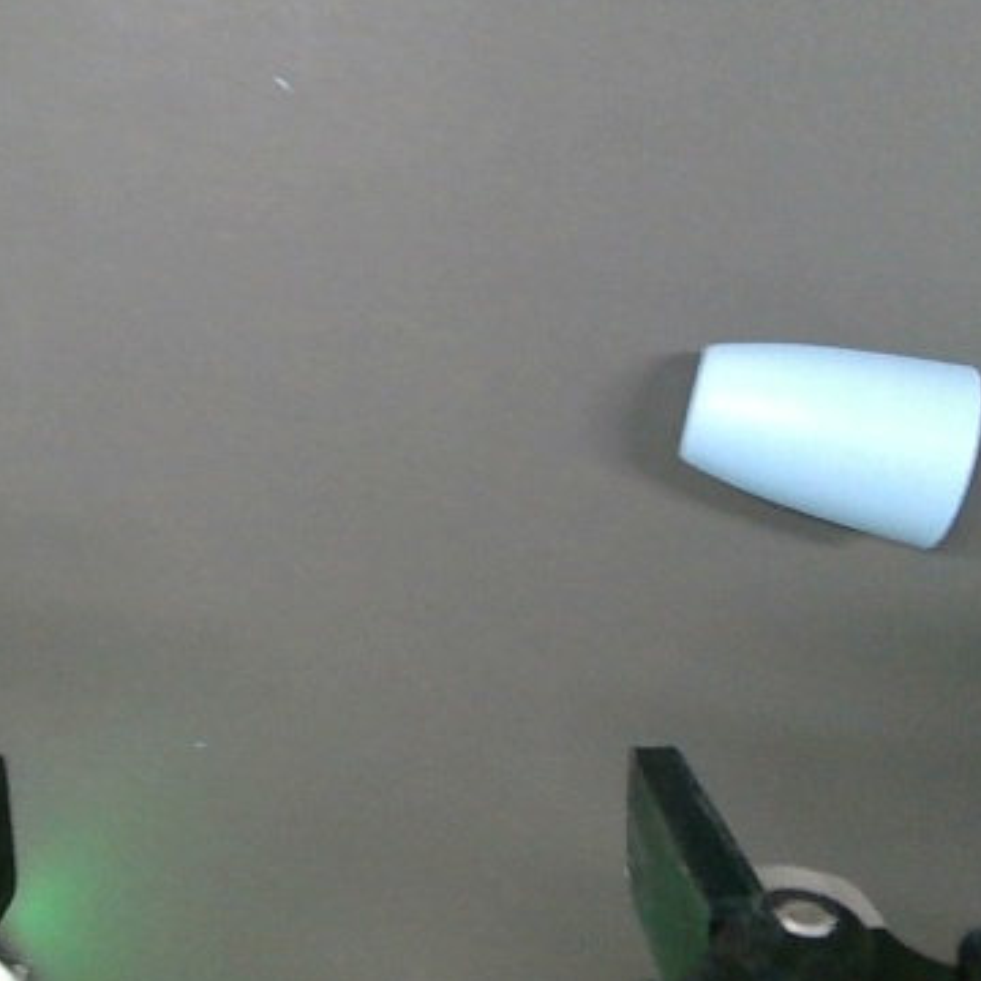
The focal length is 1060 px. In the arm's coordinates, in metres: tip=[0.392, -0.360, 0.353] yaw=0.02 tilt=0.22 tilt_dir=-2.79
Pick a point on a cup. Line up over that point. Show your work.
Cup: at (857, 437)
Spot straight below the gripper: (521, 431)
Error right in the image ~ 0.138 m
Error up in the image ~ 0.010 m
Image right, in the arm's axes = (cos(yaw), sin(yaw)) = (cos(0.02), sin(0.02)) = (1.000, 0.020)
Image up, in the arm's axes = (-sin(yaw), cos(yaw)) = (-0.020, 1.000)
Move = error right * image right + error up * image up = 0.138 * (1.000, 0.020) + 0.010 * (-0.020, 1.000) = (0.138, 0.013) m
Target = tip + move = (0.392, -0.360) + (0.138, 0.013) = (0.530, -0.347) m
Length of the move = sqrt(0.138**2 + 0.013**2) = 0.139 m
Lined up before the move (within 0.02 m)? 0.139 >= 0.02, so no
